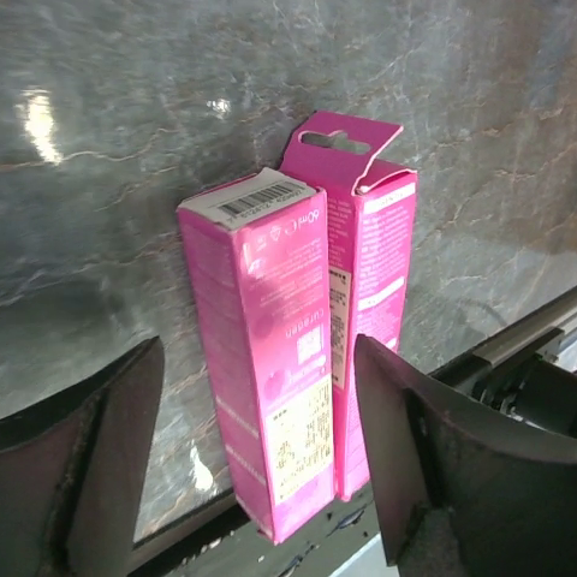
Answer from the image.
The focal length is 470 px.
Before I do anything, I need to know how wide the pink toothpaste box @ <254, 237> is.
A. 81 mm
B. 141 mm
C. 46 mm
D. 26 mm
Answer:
C.
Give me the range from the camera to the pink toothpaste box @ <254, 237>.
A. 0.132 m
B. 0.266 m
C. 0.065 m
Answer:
A.
